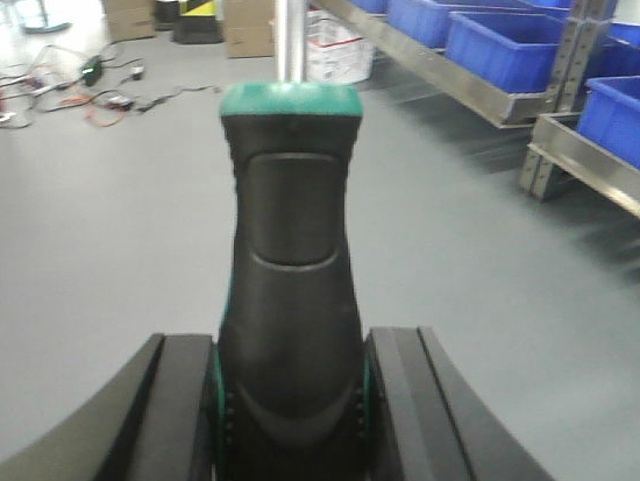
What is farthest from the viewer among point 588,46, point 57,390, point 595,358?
point 588,46

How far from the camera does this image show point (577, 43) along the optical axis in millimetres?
1694

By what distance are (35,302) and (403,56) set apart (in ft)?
5.257

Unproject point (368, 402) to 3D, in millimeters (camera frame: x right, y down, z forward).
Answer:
(9, 29, 106)

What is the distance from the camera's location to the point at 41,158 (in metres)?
2.209

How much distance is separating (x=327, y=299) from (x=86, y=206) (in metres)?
2.032

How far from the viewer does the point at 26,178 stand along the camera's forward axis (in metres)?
2.090

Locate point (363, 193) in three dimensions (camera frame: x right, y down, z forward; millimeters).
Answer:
(157, -167, 2069)

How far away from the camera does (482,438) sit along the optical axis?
3.35 inches

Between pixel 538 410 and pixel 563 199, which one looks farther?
pixel 563 199

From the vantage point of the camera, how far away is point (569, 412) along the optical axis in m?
1.372

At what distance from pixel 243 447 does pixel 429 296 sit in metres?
1.593

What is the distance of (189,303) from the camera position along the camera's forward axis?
1.603 m

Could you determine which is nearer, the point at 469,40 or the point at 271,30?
the point at 469,40

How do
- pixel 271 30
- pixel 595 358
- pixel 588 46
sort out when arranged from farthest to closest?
pixel 271 30, pixel 588 46, pixel 595 358

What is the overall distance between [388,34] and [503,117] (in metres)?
0.746

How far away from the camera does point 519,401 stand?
1.392 metres

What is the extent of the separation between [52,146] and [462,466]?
2502mm

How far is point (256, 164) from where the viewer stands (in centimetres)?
9.4

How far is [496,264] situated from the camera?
1778 millimetres

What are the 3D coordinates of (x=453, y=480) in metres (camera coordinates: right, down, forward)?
(0.017, 0.031, 0.077)

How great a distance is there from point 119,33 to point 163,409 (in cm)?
355.1

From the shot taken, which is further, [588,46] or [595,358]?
[588,46]
